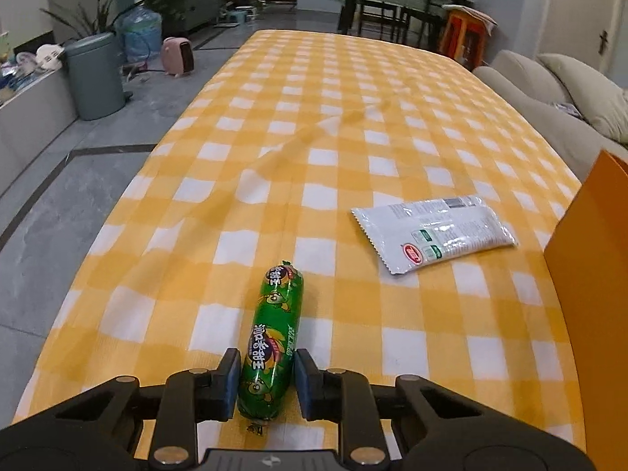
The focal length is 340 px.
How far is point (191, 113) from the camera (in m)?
0.351
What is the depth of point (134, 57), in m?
1.880
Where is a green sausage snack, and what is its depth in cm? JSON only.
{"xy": [272, 345], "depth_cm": 14.5}
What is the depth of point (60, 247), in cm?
76.6
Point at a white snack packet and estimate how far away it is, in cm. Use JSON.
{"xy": [434, 232], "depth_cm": 21.7}
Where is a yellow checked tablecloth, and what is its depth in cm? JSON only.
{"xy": [314, 126], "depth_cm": 31.0}
